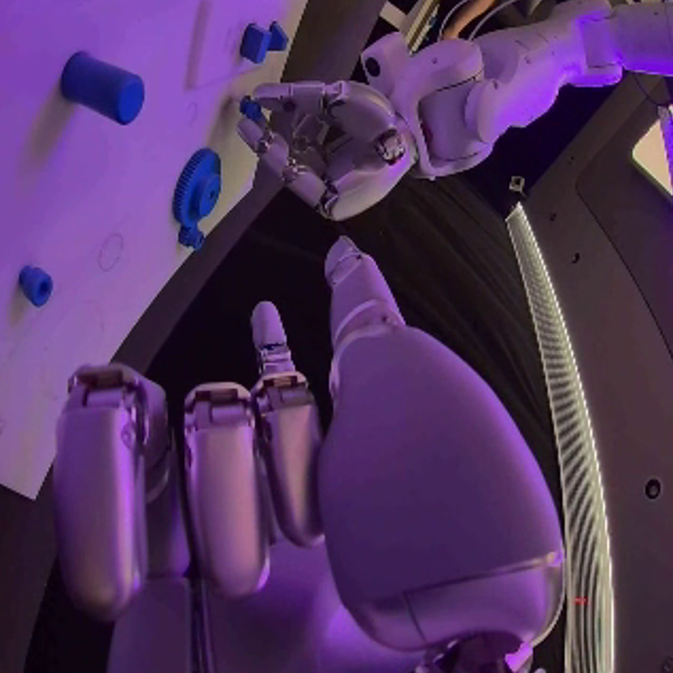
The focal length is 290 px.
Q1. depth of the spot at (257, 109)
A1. Its depth is about 0.2 metres.

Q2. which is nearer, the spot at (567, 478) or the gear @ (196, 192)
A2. The gear @ (196, 192), I think.

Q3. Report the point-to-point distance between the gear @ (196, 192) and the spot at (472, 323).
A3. About 1.5 metres apart.

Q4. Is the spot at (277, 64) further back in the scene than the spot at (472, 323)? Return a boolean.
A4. false

